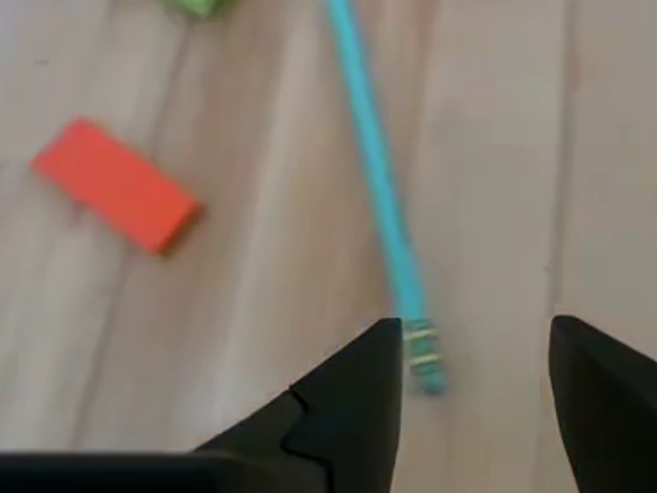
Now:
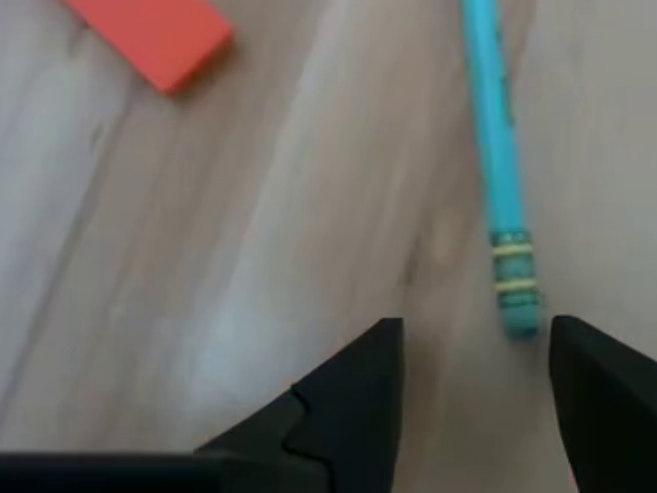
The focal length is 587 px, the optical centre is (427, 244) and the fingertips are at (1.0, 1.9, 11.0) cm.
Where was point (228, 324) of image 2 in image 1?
[222, 407]
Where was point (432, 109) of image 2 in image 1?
[348, 239]
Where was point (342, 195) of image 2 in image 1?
[292, 310]
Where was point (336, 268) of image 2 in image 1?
[295, 363]
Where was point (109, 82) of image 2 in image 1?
[107, 246]
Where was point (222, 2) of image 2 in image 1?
[185, 178]
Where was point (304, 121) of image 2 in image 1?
[257, 261]
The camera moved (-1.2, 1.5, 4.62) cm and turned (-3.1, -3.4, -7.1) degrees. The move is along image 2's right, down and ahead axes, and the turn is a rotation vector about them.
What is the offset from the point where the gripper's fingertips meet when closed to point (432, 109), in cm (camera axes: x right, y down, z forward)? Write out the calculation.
Same point in image 1: (348, 239)
Lens distortion: small
Without the rotation = (348, 239) rotated by (3.1, 3.4, 7.1) degrees = (386, 200)
Shift in y = 200 - 109 = 91 px
Pixels from centre = 200 - 244 = -44 px
Depth = (focal length * move down - pixels from centre * move ahead) / shift = (587 * 1.5 - (-44) * 4.62) / 91 = (880.5 - (-203.28)) / 91 = 1083.78 / 91 = 11.9 cm
Right of the camera = (x - centre x) * depth / focal length = (432 - 427) * 11.9 / 587 = 0.1 cm
Down from the camera = (y - centre y) * depth / focal length = (109 - 244) * 11.9 / 587 = -2.7 cm
Offset = (right, down, depth) - fingertips = (0.1, -2.7, 11.9) - (1.0, 1.9, 11.0) = (-0.9, -4.6, 0.9) cm
Would the fingertips close on that exact spot? no
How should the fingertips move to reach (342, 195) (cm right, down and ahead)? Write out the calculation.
Same point in image 1: (292, 310)
Lens distortion: small
Without the rotation = (292, 310) rotated by (3.1, 3.4, 7.1) degrees = (324, 263)
Shift in y = 263 - 195 = 68 px
Pixels from centre = 263 - 244 = 19 px
Depth = (focal length * move down - pixels from centre * move ahead) / shift = (587 * 1.5 - 19 * 4.62) / 68 = (880.5 - 87.78) / 68 = 792.72 / 68 = 11.7 cm
Right of the camera = (x - centre x) * depth / focal length = (342 - 427) * 11.7 / 587 = -1.7 cm
Down from the camera = (y - centre y) * depth / focal length = (195 - 244) * 11.7 / 587 = -1.0 cm
Offset = (right, down, depth) - fingertips = (-1.7, -1.0, 11.7) - (1.0, 1.9, 11.0) = (-2.7, -2.9, 0.7) cm
Would the fingertips close on that exact spot? no
